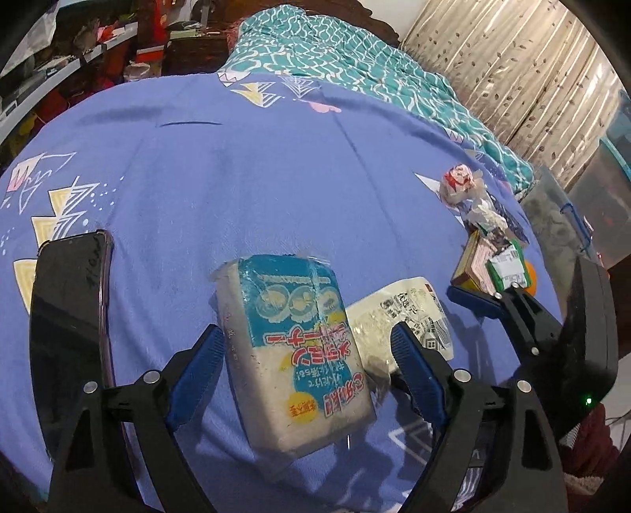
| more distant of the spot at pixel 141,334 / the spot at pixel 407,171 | the spot at pixel 407,171 |
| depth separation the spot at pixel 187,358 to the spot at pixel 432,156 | 33.2 centimeters |
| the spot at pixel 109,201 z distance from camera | 15.0 centimeters |
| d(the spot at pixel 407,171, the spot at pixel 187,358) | 35.9 centimeters |
